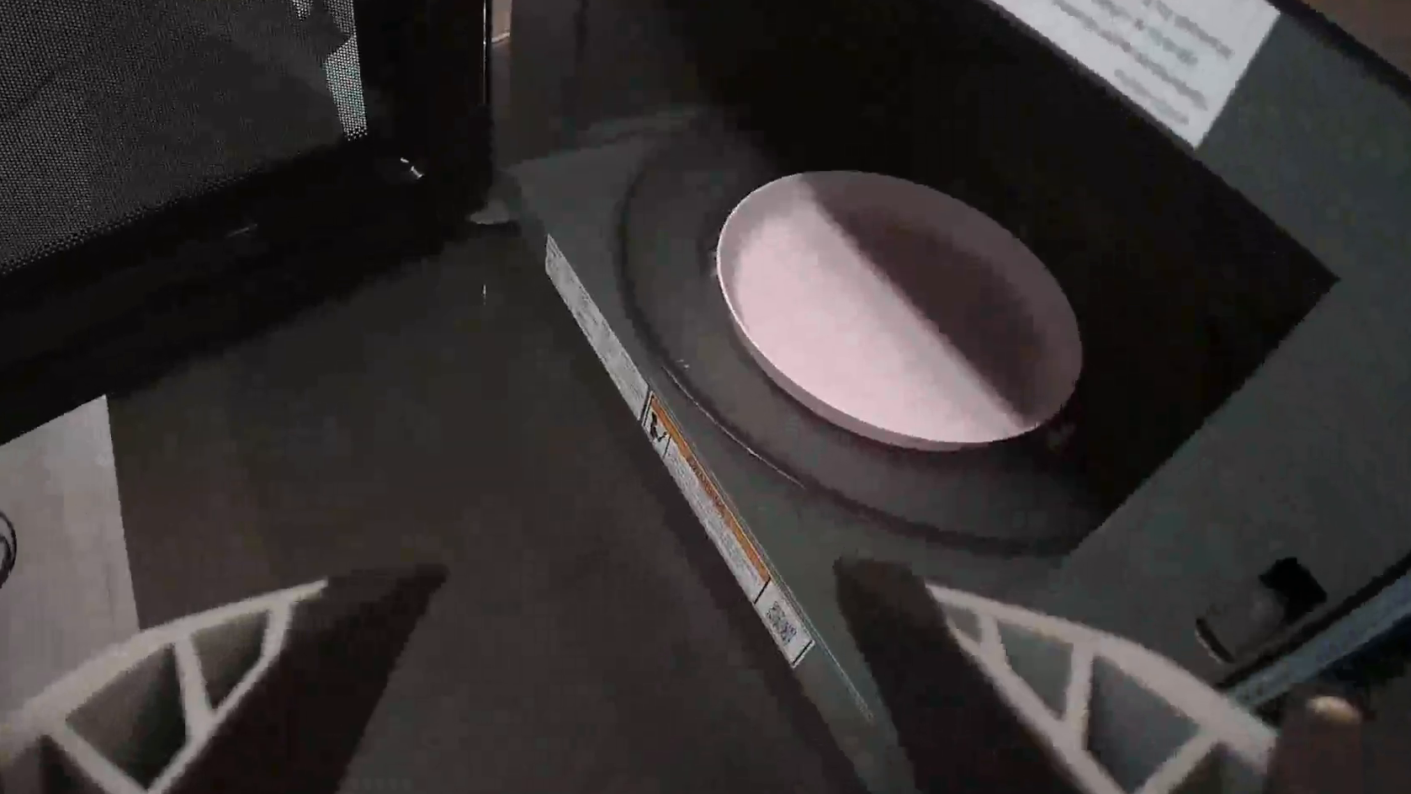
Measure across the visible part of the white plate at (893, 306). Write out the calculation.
Real size ~ 18.3 cm
Edge pixels: (725, 225), (1068, 397)
Apparent size = sqrt((1068 - 725)**2 + (397 - 225)**2) = 384 px
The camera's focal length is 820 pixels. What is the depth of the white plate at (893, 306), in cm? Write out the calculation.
Depth = focal length * real size / apparent size = 820 * 18.3 / 384 = 39.1 cm
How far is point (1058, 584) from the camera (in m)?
0.192
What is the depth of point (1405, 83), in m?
0.101
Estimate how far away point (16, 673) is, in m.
1.043
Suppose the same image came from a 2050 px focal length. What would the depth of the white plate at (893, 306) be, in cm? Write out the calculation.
Depth = focal length * real size / apparent size = 2050 * 18.3 / 384 = 97.7 cm
